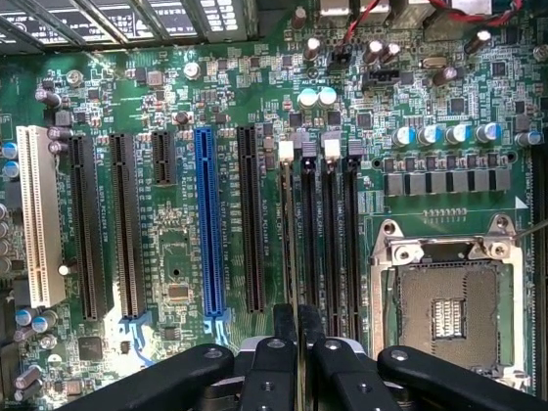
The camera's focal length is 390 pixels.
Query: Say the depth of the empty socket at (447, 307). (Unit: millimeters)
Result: Maybe 195 mm.
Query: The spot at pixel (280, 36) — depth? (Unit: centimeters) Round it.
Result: Depth: 19 cm.
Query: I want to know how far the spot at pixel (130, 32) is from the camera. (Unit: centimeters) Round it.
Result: Around 19 cm.
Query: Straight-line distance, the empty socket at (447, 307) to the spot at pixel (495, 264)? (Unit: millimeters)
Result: roughly 32 mm
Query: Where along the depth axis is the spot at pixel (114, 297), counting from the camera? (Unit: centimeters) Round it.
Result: Looks like 20 cm.
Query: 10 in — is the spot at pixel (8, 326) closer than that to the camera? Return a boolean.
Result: True
